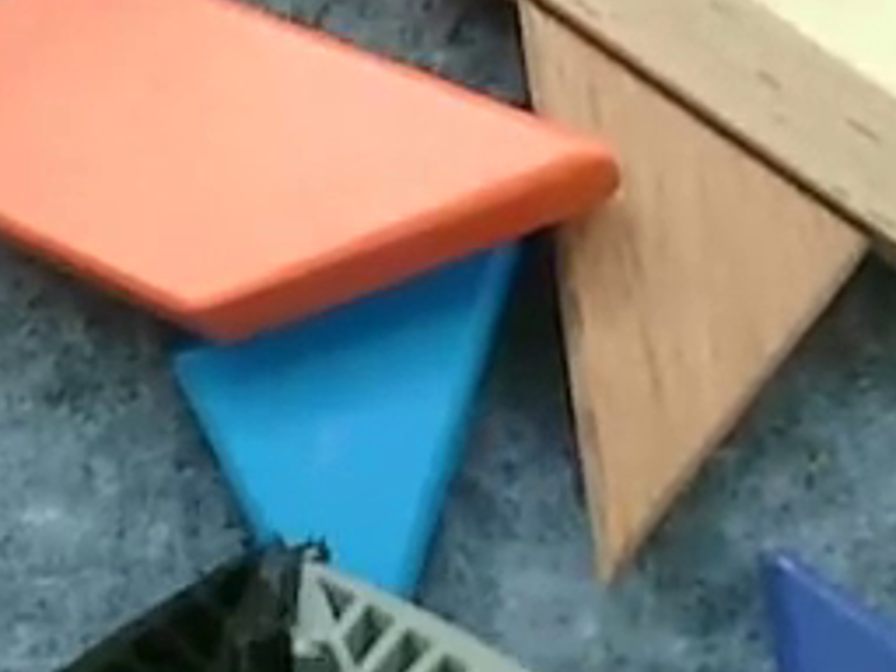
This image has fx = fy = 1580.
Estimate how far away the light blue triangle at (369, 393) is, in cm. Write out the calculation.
Actual size ≈ 2.2 cm
Edge pixels: (206, 343), (467, 423)
Apparent size = √((467 - 206)² + (423 - 343)²) = 273 px
Depth = focal length × actual size / apparent size = 1580 × 2.2 / 273 = 12.7 cm
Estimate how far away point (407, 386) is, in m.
0.124
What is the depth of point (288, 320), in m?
0.119
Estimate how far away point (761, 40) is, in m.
0.121
